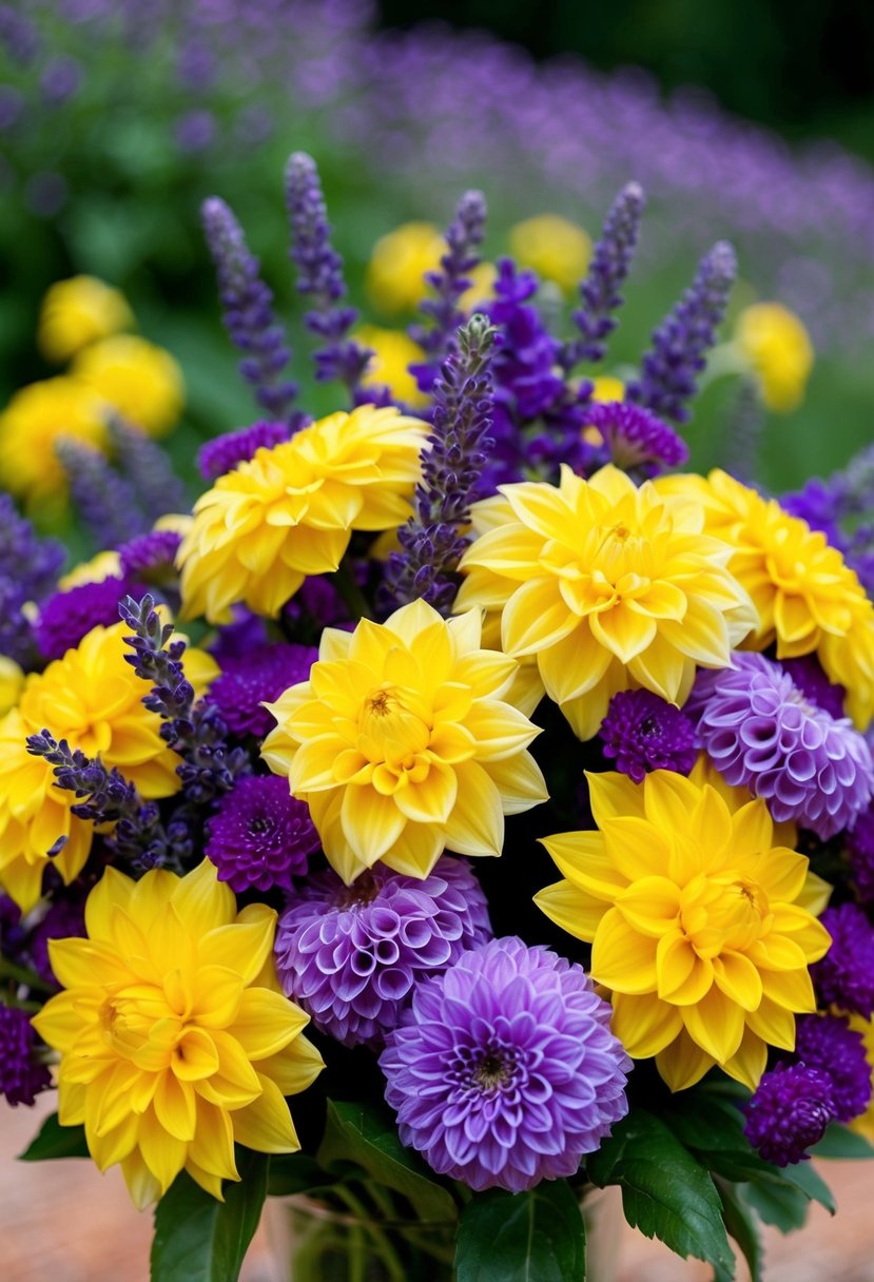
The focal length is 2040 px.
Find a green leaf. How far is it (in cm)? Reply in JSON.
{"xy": [382, 1158], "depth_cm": 66.2}
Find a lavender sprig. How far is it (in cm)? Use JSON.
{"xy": [447, 474], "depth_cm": 69.7}
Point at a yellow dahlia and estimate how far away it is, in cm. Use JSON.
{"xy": [174, 1032], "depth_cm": 67.5}
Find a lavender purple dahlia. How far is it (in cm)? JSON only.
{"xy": [505, 1068], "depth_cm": 65.2}
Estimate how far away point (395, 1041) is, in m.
0.663
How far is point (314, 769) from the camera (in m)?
0.670
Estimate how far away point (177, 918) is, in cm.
68.9
